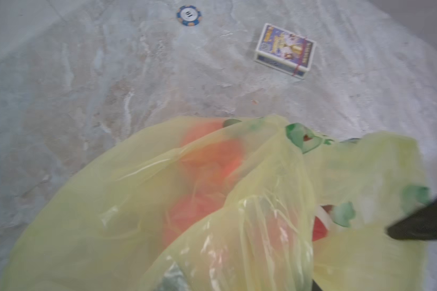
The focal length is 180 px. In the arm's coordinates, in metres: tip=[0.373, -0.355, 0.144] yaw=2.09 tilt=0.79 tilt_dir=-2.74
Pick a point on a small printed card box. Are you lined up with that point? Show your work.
Small printed card box: pixel (286, 51)
Where the gripper would land if it went straight down: (227, 243)
Offset right in the picture ≈ 0.087 m
Offset up in the picture ≈ 0.271 m
Picture right, in the arm's axes = (cos(yaw), sin(yaw)) = (cos(2.09), sin(2.09)) = (-0.496, 0.868)
Picture up, in the arm's axes = (-sin(yaw), cos(yaw)) = (-0.868, -0.496)
Move = offset right × picture right + offset up × picture up = 0.087 × (-0.496, 0.868) + 0.271 × (-0.868, -0.496) = (-0.278, -0.059) m
New position = tip + move = (0.373, -0.355) + (-0.278, -0.059) = (0.095, -0.414) m
Length of the move = √((-0.278)² + (-0.059)²) = 0.284 m
Lined up (within 0.02 m)? 0.284 ≥ 0.02, so no
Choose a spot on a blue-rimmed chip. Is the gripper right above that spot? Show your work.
Blue-rimmed chip: pixel (189, 16)
Where the gripper would land if it went straight down: (227, 243)
Offset right in the picture ≈ -0.071 m
Offset up in the picture ≈ 0.323 m
Picture right, in the arm's axes = (cos(yaw), sin(yaw)) = (cos(2.09), sin(2.09)) = (-0.496, 0.868)
Picture up, in the arm's axes = (-sin(yaw), cos(yaw)) = (-0.868, -0.496)
Move = offset right × picture right + offset up × picture up = -0.071 × (-0.496, 0.868) + 0.323 × (-0.868, -0.496) = (-0.245, -0.222) m
New position = tip + move = (0.373, -0.355) + (-0.245, -0.222) = (0.128, -0.577) m
Length of the move = √((-0.245)² + (-0.222)²) = 0.331 m
Lined up (within 0.02 m)? 0.331 ≥ 0.02, so no
